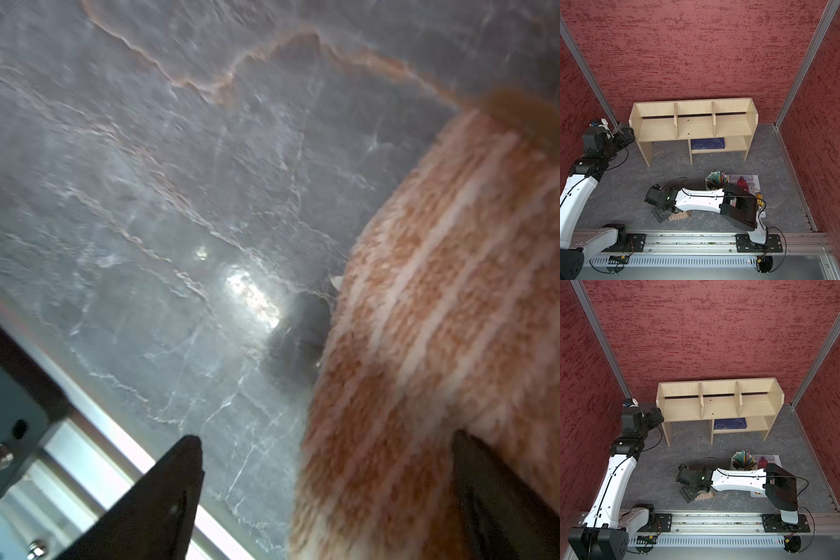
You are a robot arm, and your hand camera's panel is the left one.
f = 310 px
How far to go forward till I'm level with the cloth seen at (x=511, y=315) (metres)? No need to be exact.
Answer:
The cloth seen at (x=511, y=315) lies ahead of the gripper tips, along the gripper axis, by 0.01 m.
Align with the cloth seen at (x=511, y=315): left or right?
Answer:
The lateral correction needed for the cloth seen at (x=511, y=315) is to the right.
